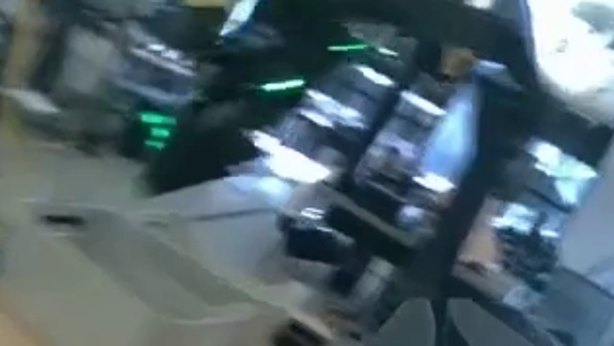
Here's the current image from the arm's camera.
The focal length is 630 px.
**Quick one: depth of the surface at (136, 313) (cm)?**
It's 48.0 cm away.

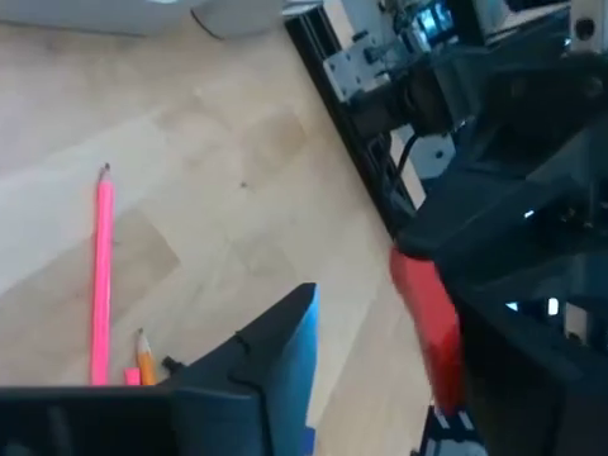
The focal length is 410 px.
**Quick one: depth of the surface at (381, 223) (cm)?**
It's 53.8 cm away.

